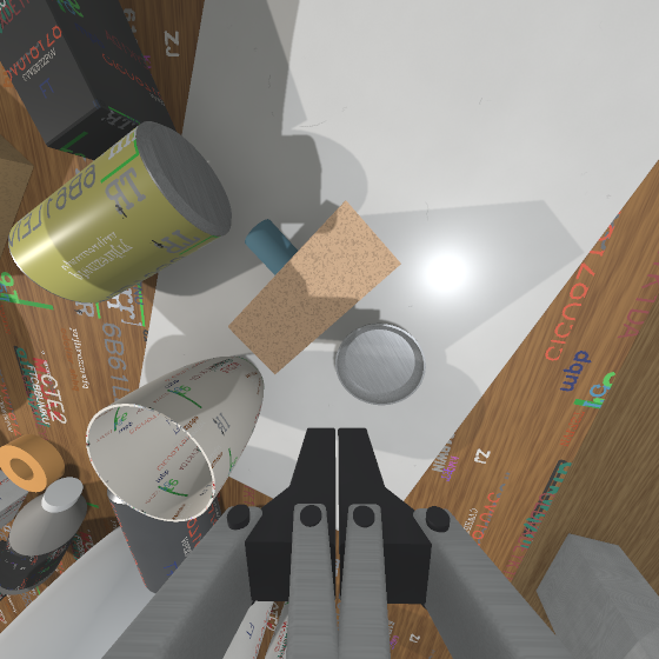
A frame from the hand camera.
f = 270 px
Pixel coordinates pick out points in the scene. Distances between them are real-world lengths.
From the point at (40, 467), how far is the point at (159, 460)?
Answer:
24 cm.
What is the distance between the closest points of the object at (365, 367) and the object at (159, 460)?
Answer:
6 cm.
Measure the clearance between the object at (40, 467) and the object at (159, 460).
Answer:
24 cm.
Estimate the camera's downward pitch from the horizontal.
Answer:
70°.
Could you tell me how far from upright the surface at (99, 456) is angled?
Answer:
0°.
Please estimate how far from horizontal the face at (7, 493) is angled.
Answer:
90°.
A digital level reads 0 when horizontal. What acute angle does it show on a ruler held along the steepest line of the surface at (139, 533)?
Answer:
8°.
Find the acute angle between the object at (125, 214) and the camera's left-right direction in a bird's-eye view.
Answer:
24°.
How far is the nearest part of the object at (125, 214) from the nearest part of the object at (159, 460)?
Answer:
7 cm.
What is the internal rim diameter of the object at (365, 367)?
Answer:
6 cm.
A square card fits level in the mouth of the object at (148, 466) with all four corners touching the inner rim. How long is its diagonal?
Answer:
8 cm.
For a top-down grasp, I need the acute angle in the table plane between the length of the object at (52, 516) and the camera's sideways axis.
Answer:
53°.
